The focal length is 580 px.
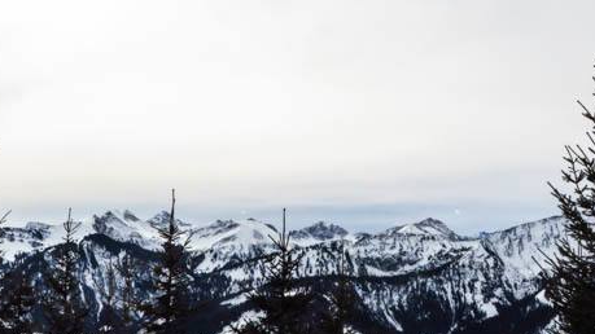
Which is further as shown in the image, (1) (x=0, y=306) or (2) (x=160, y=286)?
(2) (x=160, y=286)

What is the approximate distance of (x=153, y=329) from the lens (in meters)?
19.4

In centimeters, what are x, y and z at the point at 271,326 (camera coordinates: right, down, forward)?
(-88, 530, 1907)

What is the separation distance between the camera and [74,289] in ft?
101

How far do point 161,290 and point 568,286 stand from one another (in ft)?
42.1

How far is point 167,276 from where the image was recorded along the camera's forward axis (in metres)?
19.9

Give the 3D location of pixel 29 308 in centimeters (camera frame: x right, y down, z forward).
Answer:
(-1419, 749, 2984)

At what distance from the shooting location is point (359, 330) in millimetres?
20989

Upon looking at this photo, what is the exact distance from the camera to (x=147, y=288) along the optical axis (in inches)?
692

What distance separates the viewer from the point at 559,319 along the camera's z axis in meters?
13.1

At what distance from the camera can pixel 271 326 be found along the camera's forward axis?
62.6 ft

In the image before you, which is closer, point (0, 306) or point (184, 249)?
point (0, 306)

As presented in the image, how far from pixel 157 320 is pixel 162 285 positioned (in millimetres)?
1584

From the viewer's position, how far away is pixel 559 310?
39.2ft

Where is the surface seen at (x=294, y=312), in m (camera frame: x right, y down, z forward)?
(-0.11, 4.80, 18.97)

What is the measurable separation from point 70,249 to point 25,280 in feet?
37.1

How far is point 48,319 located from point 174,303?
1042cm

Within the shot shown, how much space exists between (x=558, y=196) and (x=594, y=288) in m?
2.00

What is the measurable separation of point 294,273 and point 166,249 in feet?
15.4

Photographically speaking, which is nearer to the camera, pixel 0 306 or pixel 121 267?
pixel 0 306

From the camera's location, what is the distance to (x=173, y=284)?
19.8 metres
